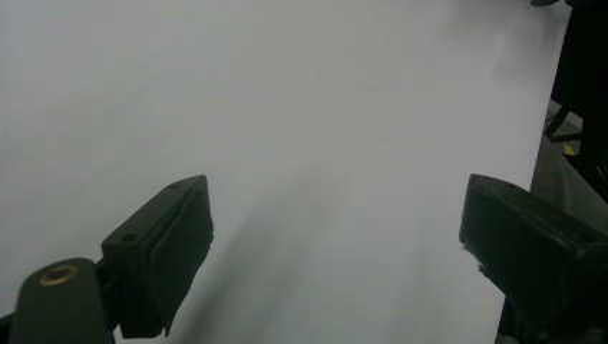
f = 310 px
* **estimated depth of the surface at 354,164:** 17.5 cm
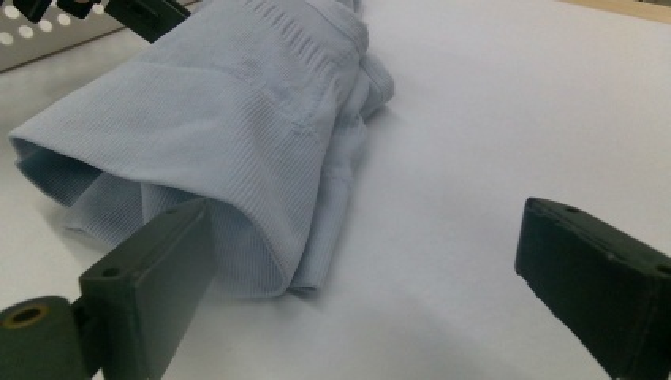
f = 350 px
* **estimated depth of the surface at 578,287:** 7.5 cm
